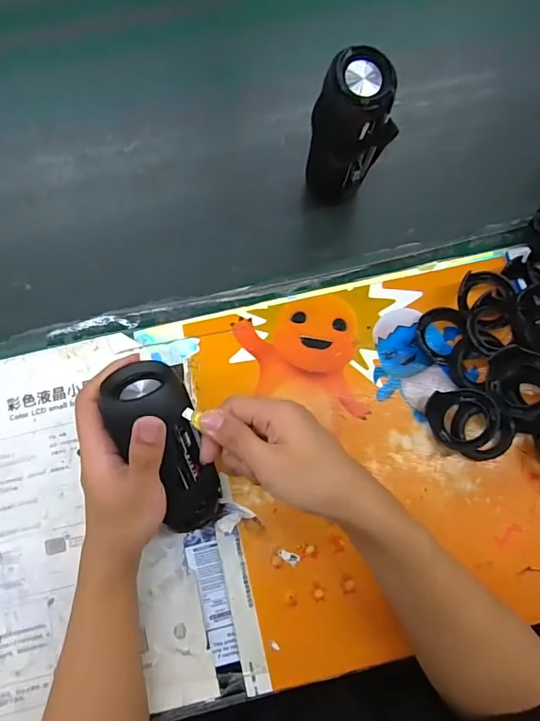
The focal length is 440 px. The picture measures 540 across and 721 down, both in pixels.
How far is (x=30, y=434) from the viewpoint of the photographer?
1.451 ft

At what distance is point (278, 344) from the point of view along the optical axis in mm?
469

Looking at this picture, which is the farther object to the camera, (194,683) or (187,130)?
(187,130)

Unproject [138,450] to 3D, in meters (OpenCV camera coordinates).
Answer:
(-0.093, 0.065, 0.304)

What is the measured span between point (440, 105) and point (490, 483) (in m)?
0.461

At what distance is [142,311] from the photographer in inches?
18.80

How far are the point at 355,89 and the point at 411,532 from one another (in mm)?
383

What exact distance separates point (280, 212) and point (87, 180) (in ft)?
0.768

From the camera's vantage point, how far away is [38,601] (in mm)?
396

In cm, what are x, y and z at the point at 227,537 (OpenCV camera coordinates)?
(-4.2, 17.4, 41.0)

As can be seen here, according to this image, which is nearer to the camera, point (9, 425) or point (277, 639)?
point (277, 639)

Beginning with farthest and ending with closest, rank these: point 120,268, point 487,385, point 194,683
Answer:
point 120,268 > point 487,385 > point 194,683

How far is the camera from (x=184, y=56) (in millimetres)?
598

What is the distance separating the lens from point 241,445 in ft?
1.049

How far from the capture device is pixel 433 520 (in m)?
0.423

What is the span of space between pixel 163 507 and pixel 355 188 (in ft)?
1.328

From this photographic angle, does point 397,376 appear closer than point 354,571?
No

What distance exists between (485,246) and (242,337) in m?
0.296

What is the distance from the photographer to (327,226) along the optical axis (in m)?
0.536

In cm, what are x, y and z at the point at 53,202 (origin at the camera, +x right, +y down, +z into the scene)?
(-25.4, -18.2, 53.1)

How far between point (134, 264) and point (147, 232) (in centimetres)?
4.1

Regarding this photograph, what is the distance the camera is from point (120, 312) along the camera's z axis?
47.7 cm

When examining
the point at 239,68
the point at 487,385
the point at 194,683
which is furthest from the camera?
the point at 239,68
